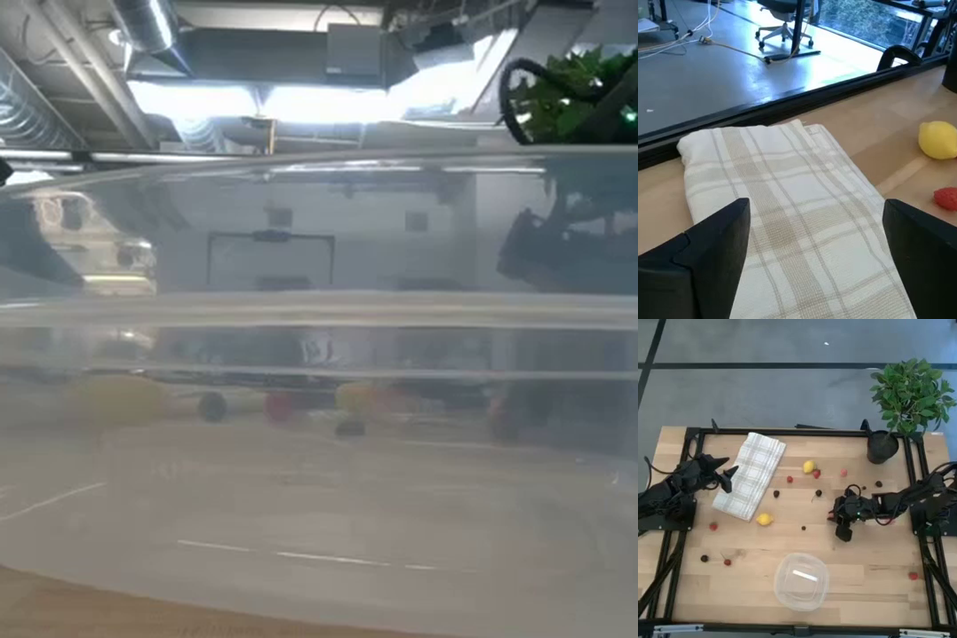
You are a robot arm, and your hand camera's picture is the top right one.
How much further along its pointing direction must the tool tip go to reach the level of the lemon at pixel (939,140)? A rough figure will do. 9in
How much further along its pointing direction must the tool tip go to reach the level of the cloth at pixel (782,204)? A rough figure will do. 5in
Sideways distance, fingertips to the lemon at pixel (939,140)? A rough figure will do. 7in to the right
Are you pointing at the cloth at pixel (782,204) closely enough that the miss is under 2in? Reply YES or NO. NO
